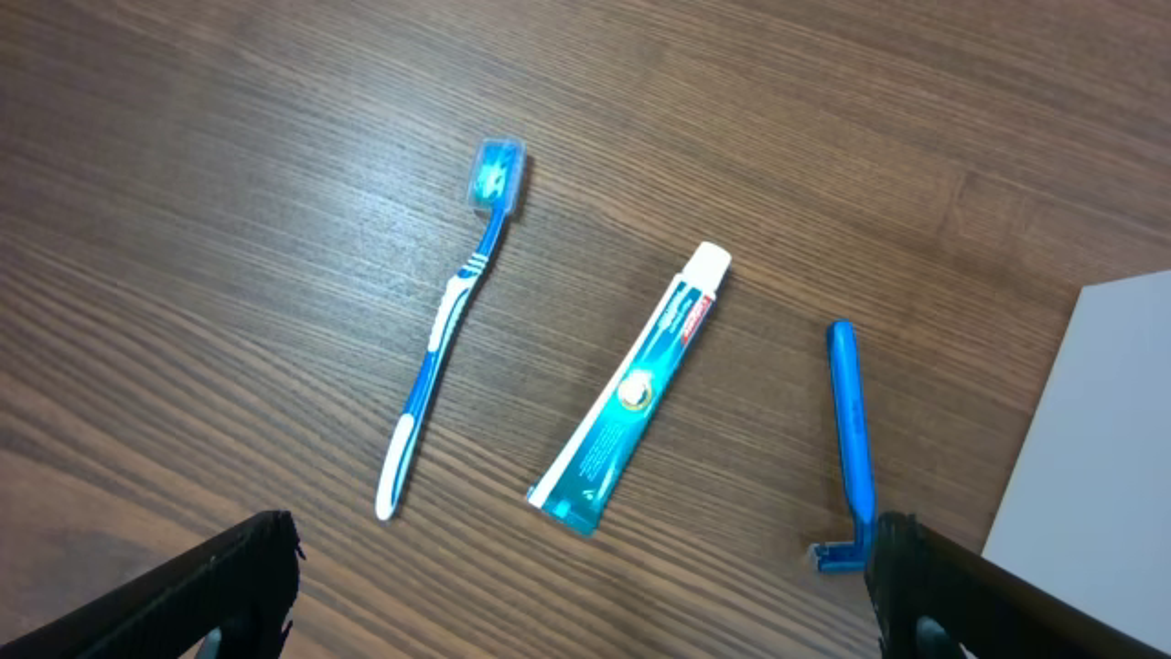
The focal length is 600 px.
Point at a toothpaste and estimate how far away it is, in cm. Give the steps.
Pixel: (571, 491)
Edges: (556, 519), (721, 249)
Span in the image = sqrt((721 - 556)^2 + (519 - 249)^2) = 316 px
True span: about 14.4 cm
Distance from the camera = focal length * true span / span in the image = 600 * 14.4 / 316 = 27.3 cm
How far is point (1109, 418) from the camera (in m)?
0.242
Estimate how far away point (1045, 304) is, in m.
0.286
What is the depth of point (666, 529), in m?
0.275
